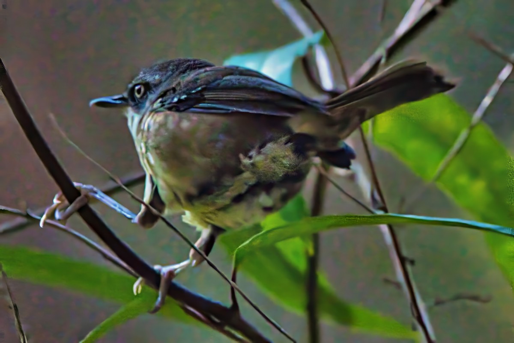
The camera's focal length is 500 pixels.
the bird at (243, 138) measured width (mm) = 45
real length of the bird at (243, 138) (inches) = 4.8
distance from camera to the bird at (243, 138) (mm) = 143
